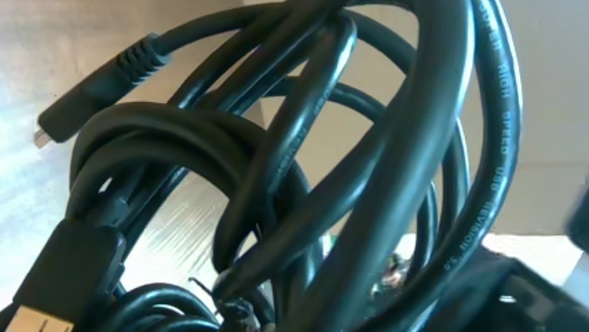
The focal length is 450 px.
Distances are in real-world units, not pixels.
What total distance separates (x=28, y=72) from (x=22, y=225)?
0.135 m

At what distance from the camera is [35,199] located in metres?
0.388

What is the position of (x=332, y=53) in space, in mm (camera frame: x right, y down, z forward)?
(8, -25, 98)

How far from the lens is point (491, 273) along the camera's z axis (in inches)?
7.15

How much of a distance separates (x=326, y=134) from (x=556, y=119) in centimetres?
40.4

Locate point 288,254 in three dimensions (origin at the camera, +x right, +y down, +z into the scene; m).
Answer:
(-0.001, 0.017, 0.087)

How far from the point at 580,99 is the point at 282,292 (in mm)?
830

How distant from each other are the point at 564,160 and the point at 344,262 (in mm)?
859

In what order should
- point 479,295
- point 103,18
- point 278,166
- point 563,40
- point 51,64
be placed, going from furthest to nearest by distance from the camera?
point 563,40 > point 103,18 > point 51,64 > point 479,295 > point 278,166

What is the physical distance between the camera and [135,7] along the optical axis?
533mm

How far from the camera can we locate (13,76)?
14.60 inches

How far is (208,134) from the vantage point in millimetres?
106

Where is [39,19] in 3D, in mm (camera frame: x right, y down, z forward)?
(-234, -134, 399)

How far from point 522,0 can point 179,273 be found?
2.228 feet

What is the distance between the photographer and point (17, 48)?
0.376m

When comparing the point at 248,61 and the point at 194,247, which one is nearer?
the point at 248,61

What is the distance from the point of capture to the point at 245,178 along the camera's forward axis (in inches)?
3.79

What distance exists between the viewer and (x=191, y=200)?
647 millimetres

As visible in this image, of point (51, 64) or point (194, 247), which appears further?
point (194, 247)

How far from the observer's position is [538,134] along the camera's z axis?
2.589 ft

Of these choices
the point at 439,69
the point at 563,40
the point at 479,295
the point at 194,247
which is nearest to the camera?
the point at 439,69

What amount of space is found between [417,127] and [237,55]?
0.066 metres
